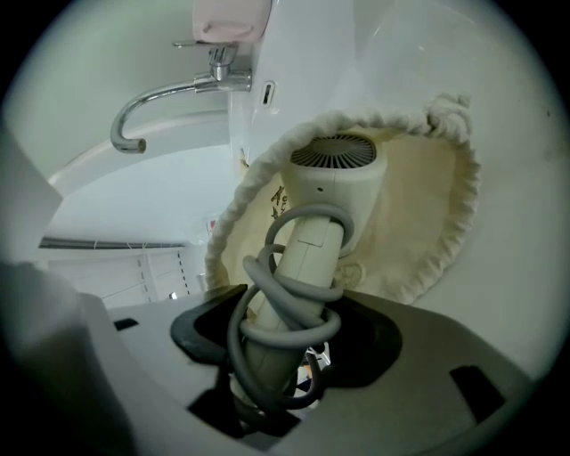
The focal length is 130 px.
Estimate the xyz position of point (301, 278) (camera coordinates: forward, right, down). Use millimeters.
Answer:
(78, 10, 33)

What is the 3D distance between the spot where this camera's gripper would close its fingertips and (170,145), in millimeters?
577

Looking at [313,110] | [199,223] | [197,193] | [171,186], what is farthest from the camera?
[199,223]

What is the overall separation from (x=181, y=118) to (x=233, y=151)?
0.261 meters

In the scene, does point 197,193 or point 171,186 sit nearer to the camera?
point 171,186

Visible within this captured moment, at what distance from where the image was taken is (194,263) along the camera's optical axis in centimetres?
332.3

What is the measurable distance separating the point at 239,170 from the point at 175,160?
0.257 m

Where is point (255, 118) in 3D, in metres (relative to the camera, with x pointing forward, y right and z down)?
(0.245, -0.066, -0.229)

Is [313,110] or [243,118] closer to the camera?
[313,110]

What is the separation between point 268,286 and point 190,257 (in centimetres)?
430.0

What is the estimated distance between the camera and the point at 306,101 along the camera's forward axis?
0.651 ft

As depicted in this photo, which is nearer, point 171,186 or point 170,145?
point 170,145

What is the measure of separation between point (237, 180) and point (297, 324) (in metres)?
0.699

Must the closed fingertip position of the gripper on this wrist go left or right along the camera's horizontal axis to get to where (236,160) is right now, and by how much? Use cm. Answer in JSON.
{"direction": "left", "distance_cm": 18.6}

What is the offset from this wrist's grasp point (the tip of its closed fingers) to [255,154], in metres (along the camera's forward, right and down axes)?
(0.255, -0.082, -0.256)

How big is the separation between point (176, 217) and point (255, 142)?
115.6 centimetres

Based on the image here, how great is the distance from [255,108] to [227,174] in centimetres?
45.8

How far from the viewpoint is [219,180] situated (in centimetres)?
64.8

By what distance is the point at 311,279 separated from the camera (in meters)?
0.078

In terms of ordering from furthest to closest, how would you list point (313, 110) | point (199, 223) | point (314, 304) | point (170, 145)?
point (199, 223) → point (170, 145) → point (313, 110) → point (314, 304)

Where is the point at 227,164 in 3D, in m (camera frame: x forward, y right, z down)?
(0.537, -0.256, -0.263)

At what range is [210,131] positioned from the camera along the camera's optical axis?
0.400m

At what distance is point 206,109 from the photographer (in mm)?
356

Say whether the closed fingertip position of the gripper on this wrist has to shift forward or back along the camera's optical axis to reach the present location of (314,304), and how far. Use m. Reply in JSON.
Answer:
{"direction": "back", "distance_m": 0.032}

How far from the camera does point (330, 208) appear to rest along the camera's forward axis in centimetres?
8.8

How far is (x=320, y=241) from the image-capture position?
0.087 meters

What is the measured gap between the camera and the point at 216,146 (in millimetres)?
408
